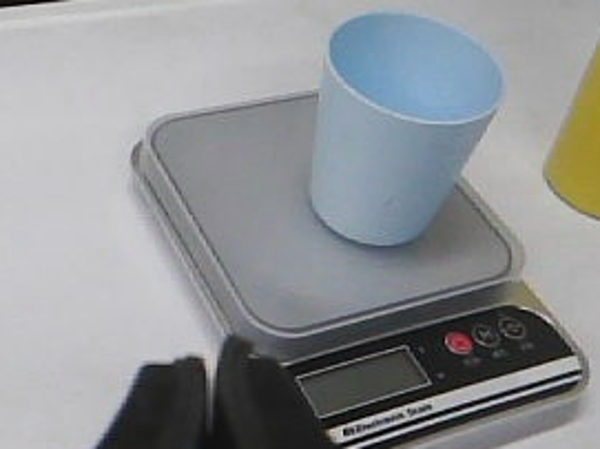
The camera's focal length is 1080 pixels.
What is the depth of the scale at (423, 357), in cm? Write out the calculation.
Actual span ≈ 21.2 cm
Opposite edges: (197, 110), (521, 434)
Span in pixels = √((521 − 197)² + (434 − 110)²) = 458 px
Distance from the camera = focal length × actual span ÷ span in pixels = 1080 × 21.2 ÷ 458 = 50.0 cm
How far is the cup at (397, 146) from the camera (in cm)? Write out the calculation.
Actual span ≈ 10.0 cm
Opposite edges: (375, 244), (427, 17)
Span in pixels = √((427 − 375)² + (244 − 17)²) = 233 px
Distance from the camera = focal length × actual span ÷ span in pixels = 1080 × 10.0 ÷ 233 = 46.4 cm
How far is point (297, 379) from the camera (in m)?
0.44
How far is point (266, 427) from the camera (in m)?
0.10
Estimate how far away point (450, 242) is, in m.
0.49
